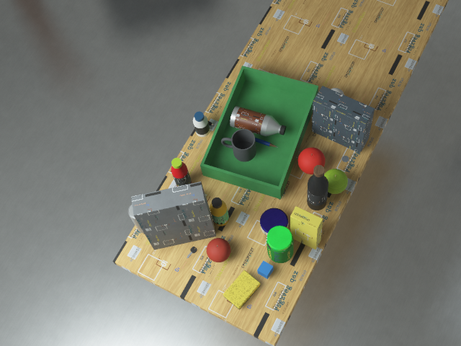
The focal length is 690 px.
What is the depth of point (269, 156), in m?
2.181
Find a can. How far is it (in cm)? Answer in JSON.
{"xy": [273, 219], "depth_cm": 205.6}
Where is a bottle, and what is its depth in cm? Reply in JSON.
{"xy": [256, 122], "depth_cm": 216.2}
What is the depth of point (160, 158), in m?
3.214
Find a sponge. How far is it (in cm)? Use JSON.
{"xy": [241, 289], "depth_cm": 198.6}
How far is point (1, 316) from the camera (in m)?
2.960
